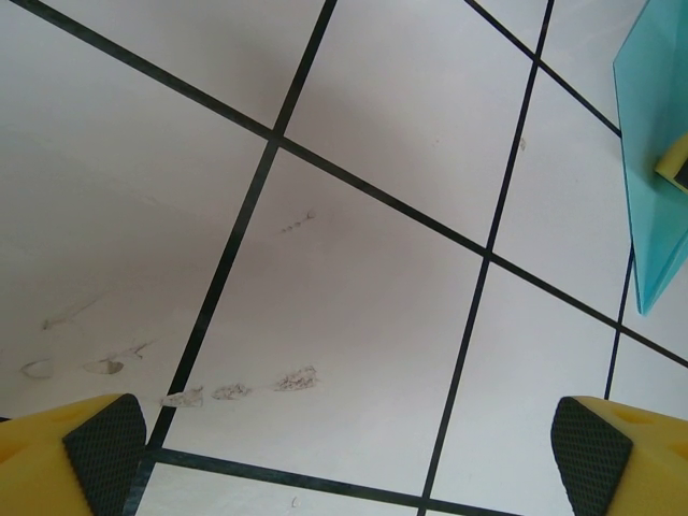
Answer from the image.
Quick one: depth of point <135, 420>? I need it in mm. 93 millimetres.
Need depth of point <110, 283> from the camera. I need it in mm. 114 millimetres.
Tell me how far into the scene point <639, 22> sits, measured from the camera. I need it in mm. 242 millimetres.
